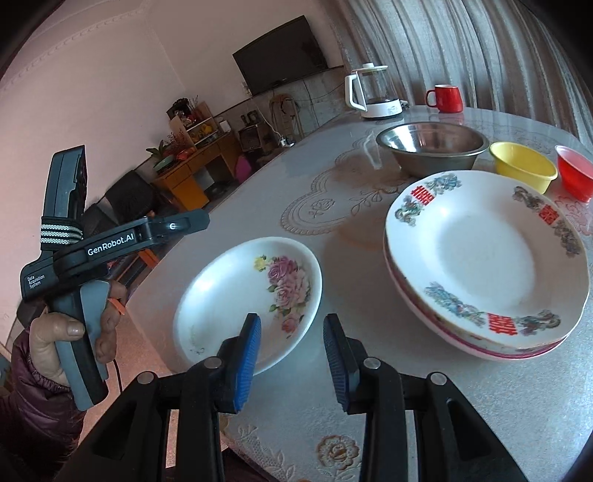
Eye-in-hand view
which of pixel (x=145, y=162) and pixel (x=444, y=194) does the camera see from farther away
My answer is pixel (x=145, y=162).

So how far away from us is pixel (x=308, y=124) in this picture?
Roughly 206.4cm from the viewpoint.

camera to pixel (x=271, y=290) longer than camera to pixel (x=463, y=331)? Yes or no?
Yes.

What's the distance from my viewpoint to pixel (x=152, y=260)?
Somewhere near 216.4cm.

